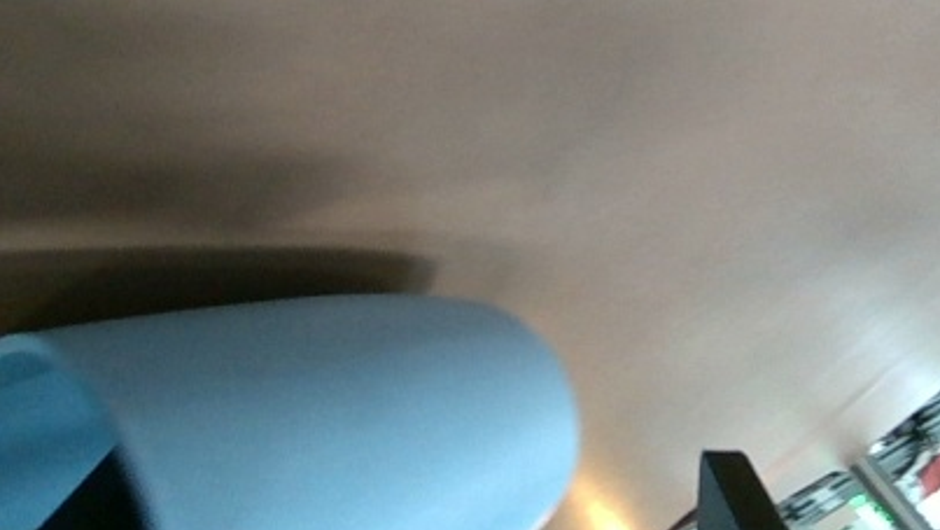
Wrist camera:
The gripper is lined up with the light-blue cup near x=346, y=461 once it moves 1.1 cm to the left and 1.8 cm up.
In camera coordinates, the light-blue cup has a depth of 13.7 cm.
